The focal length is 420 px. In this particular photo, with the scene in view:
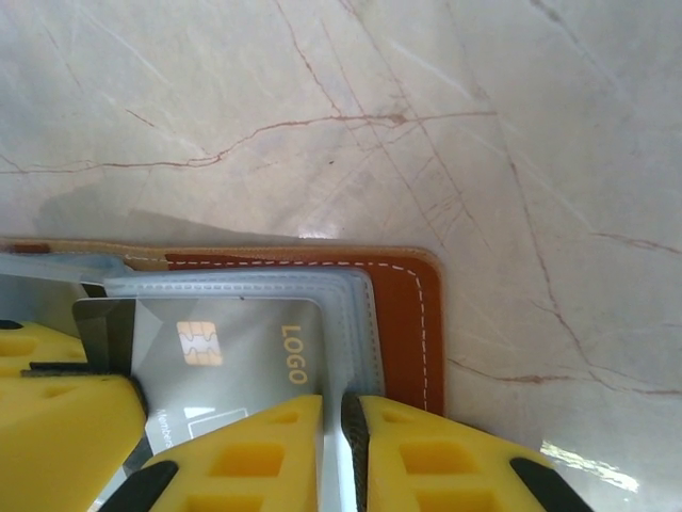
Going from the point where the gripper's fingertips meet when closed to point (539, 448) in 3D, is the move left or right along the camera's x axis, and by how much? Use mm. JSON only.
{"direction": "right", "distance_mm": 40}

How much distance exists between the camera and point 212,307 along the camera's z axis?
0.085 metres

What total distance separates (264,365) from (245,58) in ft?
0.194

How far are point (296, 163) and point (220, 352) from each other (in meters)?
0.043

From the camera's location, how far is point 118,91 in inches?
3.24

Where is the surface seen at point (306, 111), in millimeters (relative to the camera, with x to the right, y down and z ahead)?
(-5, -25, 71)

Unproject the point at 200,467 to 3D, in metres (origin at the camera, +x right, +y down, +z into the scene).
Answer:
(-0.020, 0.031, 0.061)

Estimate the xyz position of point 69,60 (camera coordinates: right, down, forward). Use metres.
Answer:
(-0.053, -0.040, 0.083)

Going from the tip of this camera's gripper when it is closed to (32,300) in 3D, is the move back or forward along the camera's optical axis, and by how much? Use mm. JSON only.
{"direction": "forward", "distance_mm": 18}

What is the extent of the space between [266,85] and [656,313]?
0.240 feet

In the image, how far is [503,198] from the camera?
6.6 cm

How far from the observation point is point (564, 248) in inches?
2.59

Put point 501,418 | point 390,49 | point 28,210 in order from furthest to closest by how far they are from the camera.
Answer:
point 28,210 > point 501,418 > point 390,49

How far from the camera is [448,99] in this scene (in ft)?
0.204

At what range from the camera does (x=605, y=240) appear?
2.49 inches

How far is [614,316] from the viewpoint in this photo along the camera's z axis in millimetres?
68

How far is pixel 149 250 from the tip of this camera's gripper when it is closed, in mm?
59

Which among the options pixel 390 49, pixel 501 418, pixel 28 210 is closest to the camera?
pixel 390 49

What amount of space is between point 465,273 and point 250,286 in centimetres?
4.1

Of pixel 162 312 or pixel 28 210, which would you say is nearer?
pixel 162 312

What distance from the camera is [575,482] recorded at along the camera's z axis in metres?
0.086

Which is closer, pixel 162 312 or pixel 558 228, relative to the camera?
pixel 558 228

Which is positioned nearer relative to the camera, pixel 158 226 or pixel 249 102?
pixel 249 102

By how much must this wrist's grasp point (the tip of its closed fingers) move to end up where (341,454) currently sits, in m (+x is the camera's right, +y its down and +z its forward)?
(0.000, 0.010, 0.002)

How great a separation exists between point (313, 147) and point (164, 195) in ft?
0.124

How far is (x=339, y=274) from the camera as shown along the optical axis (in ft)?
0.257
